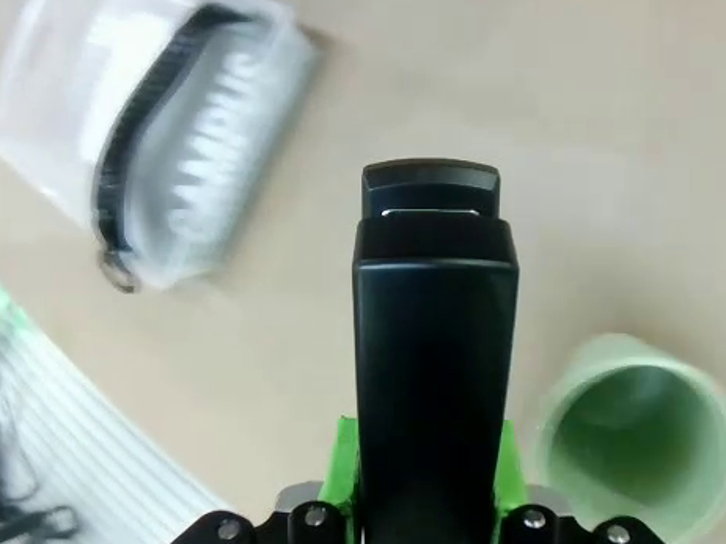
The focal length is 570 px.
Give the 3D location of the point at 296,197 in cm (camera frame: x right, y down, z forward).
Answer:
(-5.1, -5.7, 43.3)

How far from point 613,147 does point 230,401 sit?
0.37 meters

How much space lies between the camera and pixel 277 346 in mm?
456

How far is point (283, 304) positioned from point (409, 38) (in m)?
0.22

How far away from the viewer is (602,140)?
1.090 feet

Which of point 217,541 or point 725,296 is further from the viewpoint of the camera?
point 725,296

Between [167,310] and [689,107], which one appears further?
[167,310]

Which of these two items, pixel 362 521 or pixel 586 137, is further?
pixel 586 137

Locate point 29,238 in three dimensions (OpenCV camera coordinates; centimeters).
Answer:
(-40.9, -4.3, 62.2)

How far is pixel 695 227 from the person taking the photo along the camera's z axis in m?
0.31

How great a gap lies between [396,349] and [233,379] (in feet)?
1.34

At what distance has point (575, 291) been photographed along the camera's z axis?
346 mm

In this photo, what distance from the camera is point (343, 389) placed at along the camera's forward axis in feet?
1.42

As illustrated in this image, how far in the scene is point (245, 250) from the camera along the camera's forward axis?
0.46 m

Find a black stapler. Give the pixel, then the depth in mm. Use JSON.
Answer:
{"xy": [432, 362], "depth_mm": 100}

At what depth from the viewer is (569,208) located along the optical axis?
34.4 centimetres

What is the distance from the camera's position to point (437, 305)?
0.10m

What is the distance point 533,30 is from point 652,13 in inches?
3.22
